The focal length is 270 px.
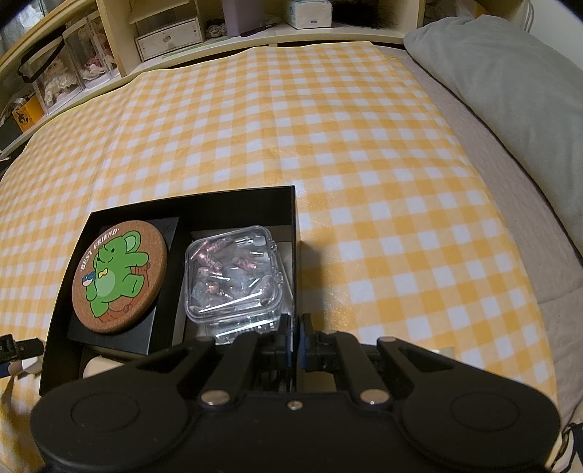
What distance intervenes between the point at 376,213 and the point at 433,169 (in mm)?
101

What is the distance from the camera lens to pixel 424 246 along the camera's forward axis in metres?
0.228

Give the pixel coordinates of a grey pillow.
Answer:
(510, 91)

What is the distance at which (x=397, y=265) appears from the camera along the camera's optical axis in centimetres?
22.1

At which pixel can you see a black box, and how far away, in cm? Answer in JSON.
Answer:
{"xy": [190, 207], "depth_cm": 20.3}

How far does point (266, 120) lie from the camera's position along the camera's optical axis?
324 millimetres

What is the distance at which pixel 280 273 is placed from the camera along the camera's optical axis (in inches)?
7.68

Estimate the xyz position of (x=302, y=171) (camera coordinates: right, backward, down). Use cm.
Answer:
(0.6, -27.8, -8.5)

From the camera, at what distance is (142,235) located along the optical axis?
187 millimetres

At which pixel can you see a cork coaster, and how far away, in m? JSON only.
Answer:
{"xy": [120, 273], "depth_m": 0.170}

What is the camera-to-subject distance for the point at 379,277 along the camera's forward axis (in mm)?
217

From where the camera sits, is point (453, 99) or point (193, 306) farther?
point (453, 99)

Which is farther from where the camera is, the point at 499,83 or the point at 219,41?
the point at 219,41

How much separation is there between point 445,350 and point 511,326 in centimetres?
8.5

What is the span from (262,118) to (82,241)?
10.32 inches

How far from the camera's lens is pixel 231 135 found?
317 mm

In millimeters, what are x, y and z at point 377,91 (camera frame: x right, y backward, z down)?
(124, -353, -249)

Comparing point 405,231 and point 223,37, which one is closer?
point 405,231

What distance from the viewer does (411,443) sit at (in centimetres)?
3.9

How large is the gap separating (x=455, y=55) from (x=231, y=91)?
0.394 m
